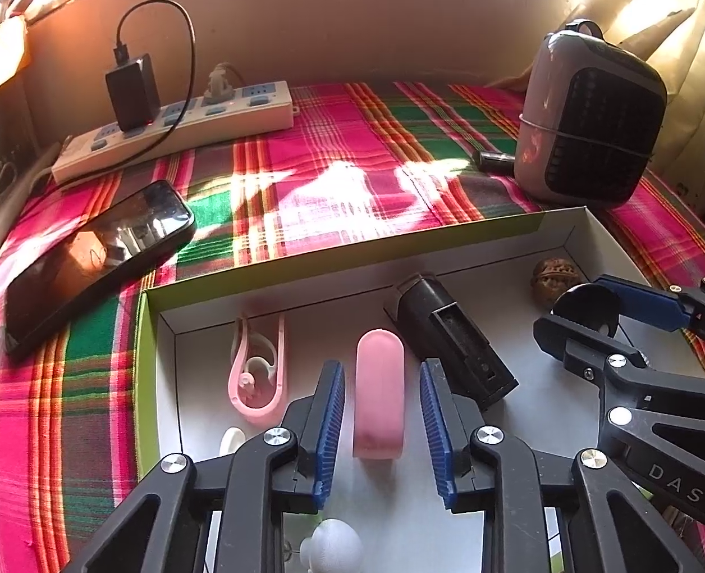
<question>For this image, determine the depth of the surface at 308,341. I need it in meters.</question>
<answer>Around 0.154 meters.</answer>
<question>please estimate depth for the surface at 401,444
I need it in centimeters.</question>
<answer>Around 11.1 centimeters.</answer>
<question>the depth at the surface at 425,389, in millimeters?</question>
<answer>Around 108 millimeters.</answer>
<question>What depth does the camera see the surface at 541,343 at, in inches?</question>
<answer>Around 5.5 inches.</answer>
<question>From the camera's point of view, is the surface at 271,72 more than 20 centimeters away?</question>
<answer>Yes.</answer>
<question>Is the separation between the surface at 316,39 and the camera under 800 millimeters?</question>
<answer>Yes.</answer>
